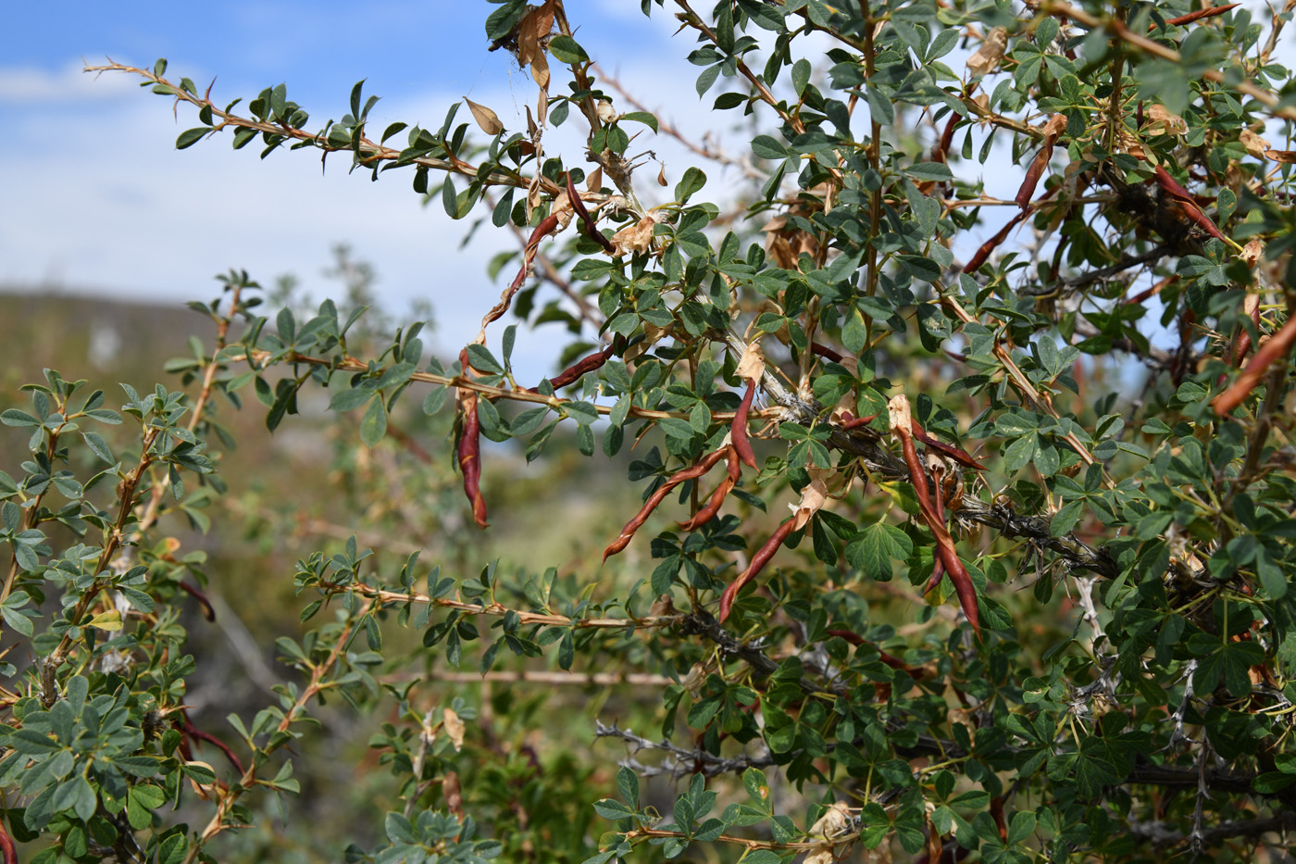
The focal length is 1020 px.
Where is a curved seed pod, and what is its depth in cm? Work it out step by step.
Position in the image: (929, 513)
Edges: (893, 398), (978, 634)
Span in the image = √((978 - 893)² + (634 - 398)²) = 251 px
Actual span ≈ 4.8 cm
Depth = focal length · actual span / span in the image = 1020 · 4.8 / 251 = 19.5 cm
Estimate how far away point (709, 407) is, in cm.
21.5
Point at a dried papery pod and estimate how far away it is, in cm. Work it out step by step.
Position in the image: (470, 448)
Edges: (462, 350), (479, 527)
Span in the image = √((479 - 462)² + (527 - 350)²) = 178 px
Actual span ≈ 3.5 cm
Depth = focal length · actual span / span in the image = 1020 · 3.5 / 178 = 20.1 cm
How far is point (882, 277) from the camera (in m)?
0.207
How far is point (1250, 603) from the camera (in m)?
0.196
